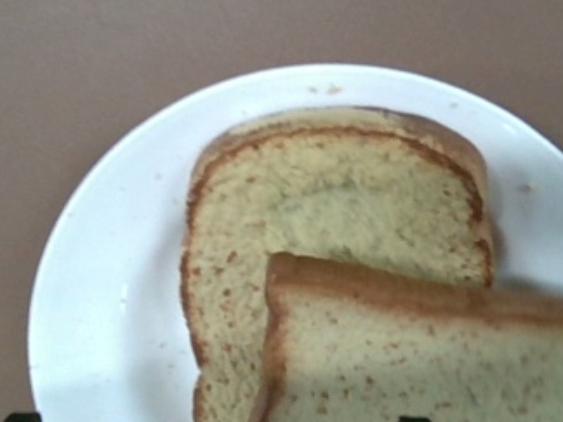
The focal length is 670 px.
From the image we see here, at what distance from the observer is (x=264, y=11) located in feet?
0.818

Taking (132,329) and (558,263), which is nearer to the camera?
(558,263)

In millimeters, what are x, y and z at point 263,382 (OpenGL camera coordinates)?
(-6, -55, -216)

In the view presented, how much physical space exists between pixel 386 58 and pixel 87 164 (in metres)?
0.125

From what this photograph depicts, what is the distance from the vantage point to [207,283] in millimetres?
241

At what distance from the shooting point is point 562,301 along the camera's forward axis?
21.0cm

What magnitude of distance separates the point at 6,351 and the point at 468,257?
0.656 ft

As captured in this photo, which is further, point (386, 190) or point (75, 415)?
point (75, 415)

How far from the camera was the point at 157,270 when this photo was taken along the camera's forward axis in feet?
0.835

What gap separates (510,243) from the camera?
236 mm

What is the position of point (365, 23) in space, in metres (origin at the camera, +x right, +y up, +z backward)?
(0.031, 0.069, -0.247)

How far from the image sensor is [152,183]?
0.239 meters

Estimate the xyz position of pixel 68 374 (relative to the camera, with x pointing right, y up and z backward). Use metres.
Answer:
(-0.082, -0.063, -0.260)

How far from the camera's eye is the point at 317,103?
0.221 m

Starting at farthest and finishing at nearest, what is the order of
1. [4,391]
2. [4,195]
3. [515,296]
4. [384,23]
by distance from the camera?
[4,391] → [4,195] → [384,23] → [515,296]

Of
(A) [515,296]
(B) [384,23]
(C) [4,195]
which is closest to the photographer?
(A) [515,296]

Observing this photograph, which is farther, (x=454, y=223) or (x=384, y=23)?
(x=384, y=23)

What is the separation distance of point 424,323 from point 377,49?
10.3 cm

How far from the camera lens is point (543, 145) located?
8.58 inches

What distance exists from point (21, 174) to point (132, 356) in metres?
0.087

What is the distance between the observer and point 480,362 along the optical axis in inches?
8.08

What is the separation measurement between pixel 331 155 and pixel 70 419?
0.148m

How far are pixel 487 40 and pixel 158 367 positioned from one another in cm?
17.5
